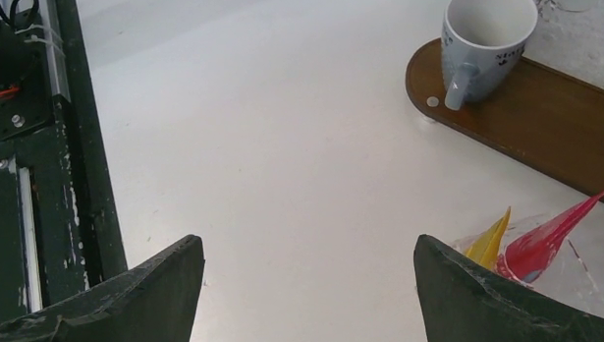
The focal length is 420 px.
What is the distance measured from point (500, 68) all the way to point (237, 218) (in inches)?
10.47

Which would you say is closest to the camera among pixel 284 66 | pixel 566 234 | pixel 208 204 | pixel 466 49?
pixel 566 234

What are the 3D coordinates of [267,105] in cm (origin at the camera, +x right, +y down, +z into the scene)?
(-3.7, -7.0, 46.3)

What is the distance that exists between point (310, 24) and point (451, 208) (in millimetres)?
271

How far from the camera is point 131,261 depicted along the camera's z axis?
410 millimetres

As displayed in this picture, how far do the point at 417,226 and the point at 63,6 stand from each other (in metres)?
0.561

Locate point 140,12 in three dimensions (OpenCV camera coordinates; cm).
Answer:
(-20.8, -20.4, 56.2)

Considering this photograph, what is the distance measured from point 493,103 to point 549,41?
106 mm

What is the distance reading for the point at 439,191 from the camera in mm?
388

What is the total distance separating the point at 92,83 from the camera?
20.60 inches

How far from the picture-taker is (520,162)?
1.270 feet

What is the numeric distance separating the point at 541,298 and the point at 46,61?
60.8cm

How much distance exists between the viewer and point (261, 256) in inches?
15.34

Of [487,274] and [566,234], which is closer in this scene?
[487,274]

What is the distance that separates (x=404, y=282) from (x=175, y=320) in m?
0.278

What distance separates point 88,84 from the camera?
532 millimetres

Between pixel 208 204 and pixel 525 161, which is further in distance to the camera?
pixel 208 204

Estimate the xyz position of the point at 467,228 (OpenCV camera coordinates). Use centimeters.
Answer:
(14.7, 5.1, 36.9)

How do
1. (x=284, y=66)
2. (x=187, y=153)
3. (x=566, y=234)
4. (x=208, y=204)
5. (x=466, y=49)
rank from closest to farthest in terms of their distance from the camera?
1. (x=566, y=234)
2. (x=466, y=49)
3. (x=208, y=204)
4. (x=187, y=153)
5. (x=284, y=66)

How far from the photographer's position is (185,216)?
422 millimetres

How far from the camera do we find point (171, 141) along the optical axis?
0.465m

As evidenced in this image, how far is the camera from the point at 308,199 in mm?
407

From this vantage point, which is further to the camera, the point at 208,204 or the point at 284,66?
the point at 284,66
